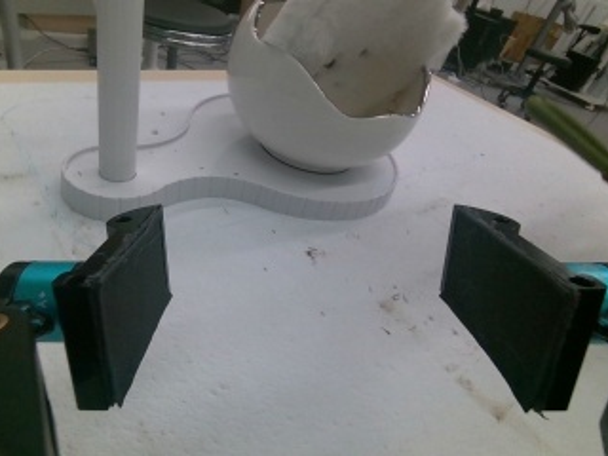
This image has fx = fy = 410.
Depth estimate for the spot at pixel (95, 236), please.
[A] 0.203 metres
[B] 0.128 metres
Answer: [A]
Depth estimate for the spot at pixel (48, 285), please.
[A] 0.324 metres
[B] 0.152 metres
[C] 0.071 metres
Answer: [C]
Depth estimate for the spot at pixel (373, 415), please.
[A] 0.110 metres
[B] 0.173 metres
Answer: [B]
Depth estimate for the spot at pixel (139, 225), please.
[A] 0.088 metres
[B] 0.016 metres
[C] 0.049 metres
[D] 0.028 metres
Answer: [A]
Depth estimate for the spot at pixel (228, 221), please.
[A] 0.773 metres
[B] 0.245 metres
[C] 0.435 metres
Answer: [B]
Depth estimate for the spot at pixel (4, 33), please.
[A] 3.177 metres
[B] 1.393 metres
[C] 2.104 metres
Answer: [B]
